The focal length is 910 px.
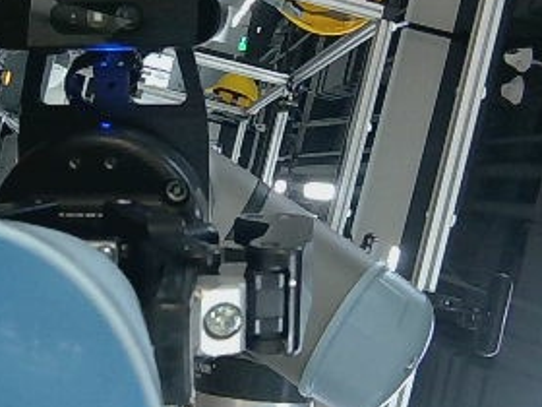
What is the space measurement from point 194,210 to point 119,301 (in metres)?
0.102

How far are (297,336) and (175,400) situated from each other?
3.9 centimetres

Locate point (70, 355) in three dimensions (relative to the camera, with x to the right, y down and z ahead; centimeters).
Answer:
(-5.0, 3.8, 22.4)

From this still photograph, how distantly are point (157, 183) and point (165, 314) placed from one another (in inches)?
2.50

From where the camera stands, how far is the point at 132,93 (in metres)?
0.327

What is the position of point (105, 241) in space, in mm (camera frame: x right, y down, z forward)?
(-49, 11, 266)

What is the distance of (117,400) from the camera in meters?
0.222

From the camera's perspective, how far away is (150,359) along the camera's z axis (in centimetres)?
18.6

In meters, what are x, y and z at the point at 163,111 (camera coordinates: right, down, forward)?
(-0.039, -0.033, 0.326)

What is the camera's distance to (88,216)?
10.92 inches

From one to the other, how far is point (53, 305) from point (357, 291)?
229mm

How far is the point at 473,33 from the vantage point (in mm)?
1418

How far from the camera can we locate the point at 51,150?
288 mm

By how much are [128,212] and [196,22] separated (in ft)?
0.223

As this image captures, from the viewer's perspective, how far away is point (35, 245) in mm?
184

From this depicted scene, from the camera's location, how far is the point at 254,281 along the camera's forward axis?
260 mm

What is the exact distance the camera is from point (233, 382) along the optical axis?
54.3 centimetres

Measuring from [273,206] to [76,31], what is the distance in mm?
161
